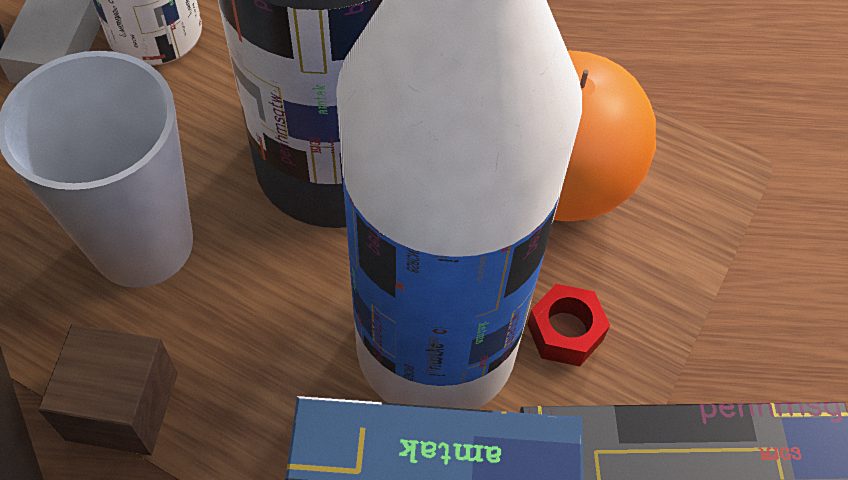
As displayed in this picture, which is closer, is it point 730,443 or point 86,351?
point 730,443

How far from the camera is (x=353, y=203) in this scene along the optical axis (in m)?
0.32

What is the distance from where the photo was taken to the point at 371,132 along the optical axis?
0.28 metres

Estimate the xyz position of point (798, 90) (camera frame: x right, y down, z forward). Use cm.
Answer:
(21.2, -8.5, 54.5)

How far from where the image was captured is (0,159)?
0.50 meters

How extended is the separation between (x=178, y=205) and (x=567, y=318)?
190 mm

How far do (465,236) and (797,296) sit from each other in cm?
25.0

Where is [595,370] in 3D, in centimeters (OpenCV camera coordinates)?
(8.1, 6.1, 45.3)

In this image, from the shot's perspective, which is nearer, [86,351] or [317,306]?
[86,351]

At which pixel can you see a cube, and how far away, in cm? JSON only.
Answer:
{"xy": [109, 389], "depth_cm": 40.0}

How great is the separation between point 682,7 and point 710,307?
0.20 metres

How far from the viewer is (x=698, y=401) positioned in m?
0.45

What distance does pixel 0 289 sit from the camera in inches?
18.34

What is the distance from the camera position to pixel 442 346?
1.213ft

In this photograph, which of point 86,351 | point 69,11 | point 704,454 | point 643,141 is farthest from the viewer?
point 69,11

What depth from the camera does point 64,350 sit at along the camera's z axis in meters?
0.41

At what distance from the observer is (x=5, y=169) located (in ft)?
1.64

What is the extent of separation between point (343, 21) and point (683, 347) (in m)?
0.23

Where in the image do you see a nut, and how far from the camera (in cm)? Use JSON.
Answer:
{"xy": [577, 307], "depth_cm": 45.9}
